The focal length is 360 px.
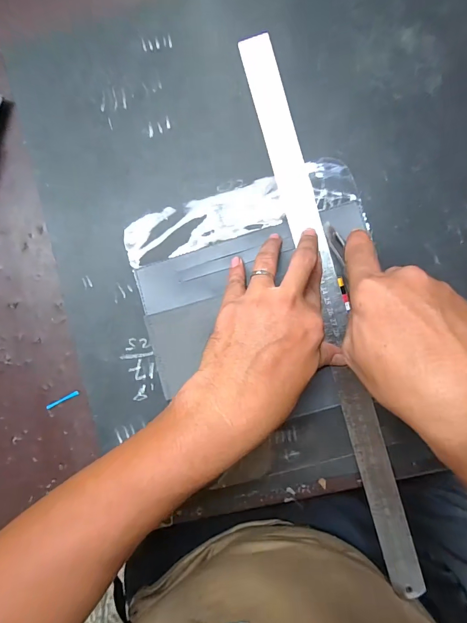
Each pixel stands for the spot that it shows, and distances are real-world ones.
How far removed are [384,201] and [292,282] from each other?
0.433 feet

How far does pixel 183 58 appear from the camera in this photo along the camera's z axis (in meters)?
0.339

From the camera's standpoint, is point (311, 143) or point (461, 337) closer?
point (461, 337)

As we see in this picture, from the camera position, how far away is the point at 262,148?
0.335 metres

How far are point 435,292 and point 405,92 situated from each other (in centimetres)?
21.4

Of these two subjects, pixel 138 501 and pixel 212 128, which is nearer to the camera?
pixel 138 501

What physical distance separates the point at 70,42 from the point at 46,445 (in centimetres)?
39.7

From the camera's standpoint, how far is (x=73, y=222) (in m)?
0.353

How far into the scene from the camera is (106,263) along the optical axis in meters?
0.351

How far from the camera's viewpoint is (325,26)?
0.326m

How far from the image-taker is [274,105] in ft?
1.093

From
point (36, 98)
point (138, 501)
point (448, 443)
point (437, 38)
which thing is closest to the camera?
point (448, 443)

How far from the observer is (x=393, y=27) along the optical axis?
32.5cm

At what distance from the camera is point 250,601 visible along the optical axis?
0.950ft

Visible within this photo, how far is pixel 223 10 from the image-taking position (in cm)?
33.1

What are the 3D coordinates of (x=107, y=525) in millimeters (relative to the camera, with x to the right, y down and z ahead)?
(-80, 136, 230)

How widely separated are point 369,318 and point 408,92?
236 mm

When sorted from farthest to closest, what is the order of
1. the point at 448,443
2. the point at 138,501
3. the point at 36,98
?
the point at 36,98 → the point at 138,501 → the point at 448,443

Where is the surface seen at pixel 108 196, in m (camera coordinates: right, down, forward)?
(-0.120, -0.111, 0.348)

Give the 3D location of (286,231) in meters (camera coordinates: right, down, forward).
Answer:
(0.049, -0.074, 0.333)

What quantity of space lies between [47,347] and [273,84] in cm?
33.1

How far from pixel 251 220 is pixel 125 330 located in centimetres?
15.9

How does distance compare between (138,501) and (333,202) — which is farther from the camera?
(333,202)
